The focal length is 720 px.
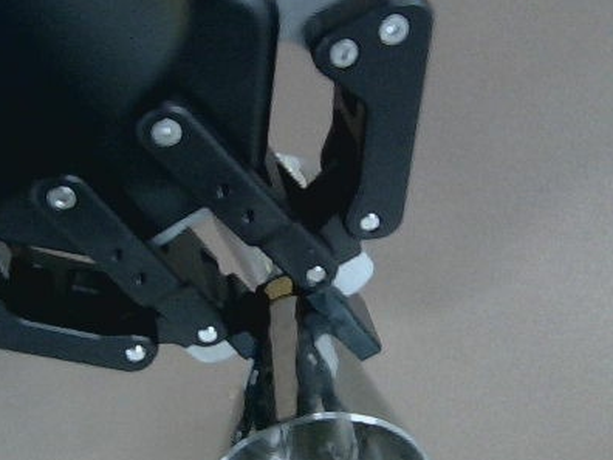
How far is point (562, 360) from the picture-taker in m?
0.320

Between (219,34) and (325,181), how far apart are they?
1.83 inches

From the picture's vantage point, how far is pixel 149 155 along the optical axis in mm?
124

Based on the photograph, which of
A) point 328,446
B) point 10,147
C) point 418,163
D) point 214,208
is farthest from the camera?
point 418,163

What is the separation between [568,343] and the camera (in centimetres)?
31.9

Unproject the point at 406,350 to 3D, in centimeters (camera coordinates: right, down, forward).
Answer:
(4.4, 5.4, 31.8)

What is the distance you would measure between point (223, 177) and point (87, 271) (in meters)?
0.054

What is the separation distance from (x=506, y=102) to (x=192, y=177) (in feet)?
0.725

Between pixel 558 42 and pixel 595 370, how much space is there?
0.143 meters

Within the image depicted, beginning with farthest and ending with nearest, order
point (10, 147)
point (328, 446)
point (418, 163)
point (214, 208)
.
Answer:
point (418, 163) → point (328, 446) → point (214, 208) → point (10, 147)

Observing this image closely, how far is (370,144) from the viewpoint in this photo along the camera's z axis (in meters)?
0.133

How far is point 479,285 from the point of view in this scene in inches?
12.50

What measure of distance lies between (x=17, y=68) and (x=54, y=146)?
1.6 centimetres

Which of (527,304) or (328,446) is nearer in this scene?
(328,446)

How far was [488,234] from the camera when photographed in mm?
317

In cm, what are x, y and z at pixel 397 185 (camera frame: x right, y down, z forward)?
(1.8, -0.9, 14.1)

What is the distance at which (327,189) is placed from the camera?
0.496ft

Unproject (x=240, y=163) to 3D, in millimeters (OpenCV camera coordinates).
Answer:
(-12, -12, 128)

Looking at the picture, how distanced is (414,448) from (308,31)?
7.7 centimetres

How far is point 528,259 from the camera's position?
31.7cm

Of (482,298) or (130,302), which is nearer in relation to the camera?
(130,302)

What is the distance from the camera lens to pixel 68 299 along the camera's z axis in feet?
0.503

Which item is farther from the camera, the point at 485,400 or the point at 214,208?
the point at 485,400
